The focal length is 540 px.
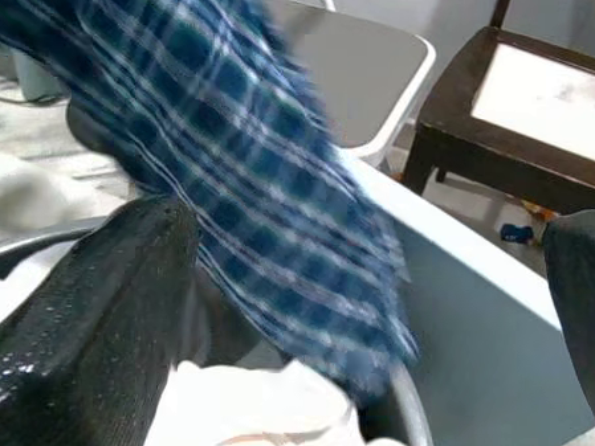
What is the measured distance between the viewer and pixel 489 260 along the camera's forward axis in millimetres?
303

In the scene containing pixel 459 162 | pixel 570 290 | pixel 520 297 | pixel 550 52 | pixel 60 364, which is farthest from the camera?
pixel 550 52

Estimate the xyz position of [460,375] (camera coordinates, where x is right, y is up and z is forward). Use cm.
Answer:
(10.5, -9.8, 34.1)

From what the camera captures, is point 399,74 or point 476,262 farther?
point 399,74

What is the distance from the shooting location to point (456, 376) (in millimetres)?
345

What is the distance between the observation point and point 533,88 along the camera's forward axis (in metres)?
0.852

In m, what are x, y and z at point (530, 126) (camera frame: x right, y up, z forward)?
(0.347, 0.144, 0.776)

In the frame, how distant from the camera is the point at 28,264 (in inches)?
10.25

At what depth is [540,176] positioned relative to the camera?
2.353 ft

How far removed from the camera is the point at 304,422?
234 mm

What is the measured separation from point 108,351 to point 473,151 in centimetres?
73.1

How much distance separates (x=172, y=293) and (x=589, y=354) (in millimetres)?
69

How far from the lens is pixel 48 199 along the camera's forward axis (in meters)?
1.189

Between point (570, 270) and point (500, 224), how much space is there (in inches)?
47.45

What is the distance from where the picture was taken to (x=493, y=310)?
300mm

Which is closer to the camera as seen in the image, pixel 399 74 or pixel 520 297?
pixel 520 297

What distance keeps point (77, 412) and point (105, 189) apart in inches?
48.13

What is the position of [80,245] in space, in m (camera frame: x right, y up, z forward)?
(-0.032, -0.003, 0.084)

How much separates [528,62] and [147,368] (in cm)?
97.1

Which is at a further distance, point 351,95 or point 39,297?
point 351,95

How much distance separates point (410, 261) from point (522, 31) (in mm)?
942

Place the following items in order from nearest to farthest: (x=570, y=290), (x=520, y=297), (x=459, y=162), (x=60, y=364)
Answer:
(x=60, y=364)
(x=570, y=290)
(x=520, y=297)
(x=459, y=162)

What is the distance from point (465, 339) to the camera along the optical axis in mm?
324
